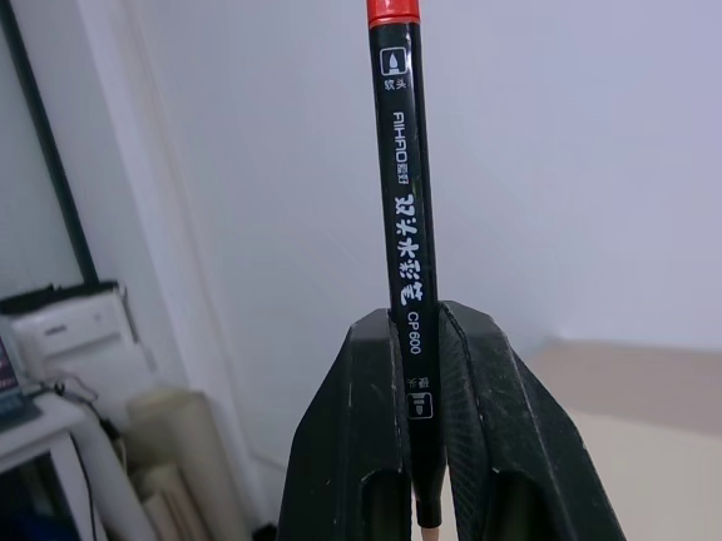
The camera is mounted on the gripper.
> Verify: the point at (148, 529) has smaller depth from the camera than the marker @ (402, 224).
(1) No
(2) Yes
1
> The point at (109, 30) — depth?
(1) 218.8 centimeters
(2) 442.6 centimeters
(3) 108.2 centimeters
3
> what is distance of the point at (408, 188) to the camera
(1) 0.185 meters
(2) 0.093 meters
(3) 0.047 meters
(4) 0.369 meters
2
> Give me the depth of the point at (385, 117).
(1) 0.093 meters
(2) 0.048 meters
1
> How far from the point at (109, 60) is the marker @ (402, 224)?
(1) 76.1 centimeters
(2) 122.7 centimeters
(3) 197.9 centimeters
2
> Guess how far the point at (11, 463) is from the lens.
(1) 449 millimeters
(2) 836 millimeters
2
